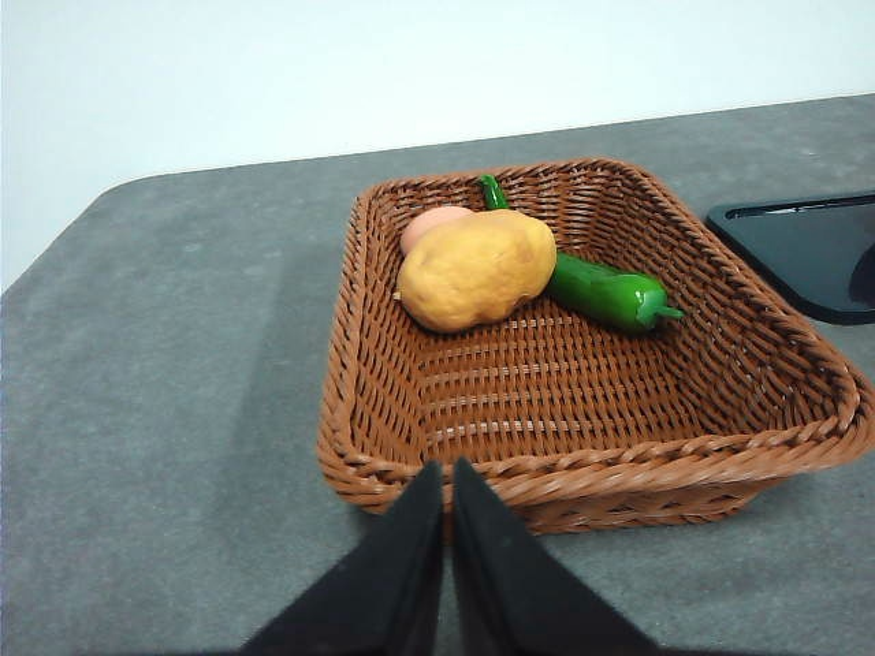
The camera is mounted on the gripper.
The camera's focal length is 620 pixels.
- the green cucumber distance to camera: 33.4 cm
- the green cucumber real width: 3.2 cm
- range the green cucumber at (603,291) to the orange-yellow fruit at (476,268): 7.0 cm
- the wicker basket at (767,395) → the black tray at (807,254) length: 21.7 cm
